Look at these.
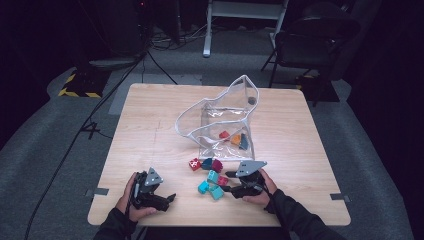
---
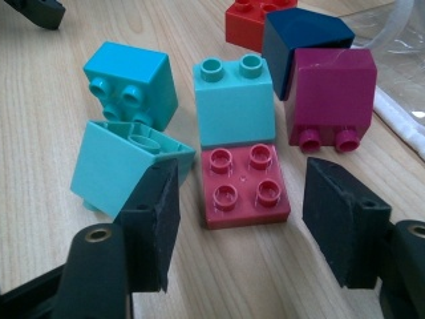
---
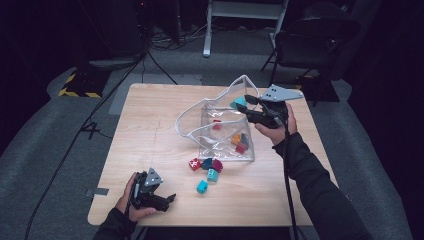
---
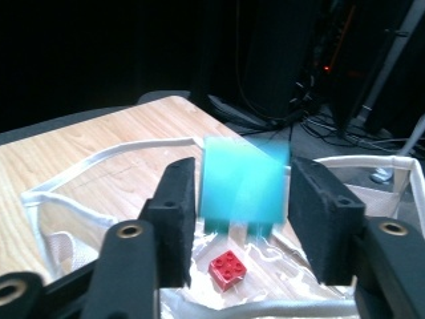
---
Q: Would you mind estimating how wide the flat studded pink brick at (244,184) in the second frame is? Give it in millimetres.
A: Best guess: 31 millimeters.
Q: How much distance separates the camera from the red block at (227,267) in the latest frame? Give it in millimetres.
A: About 330 millimeters.
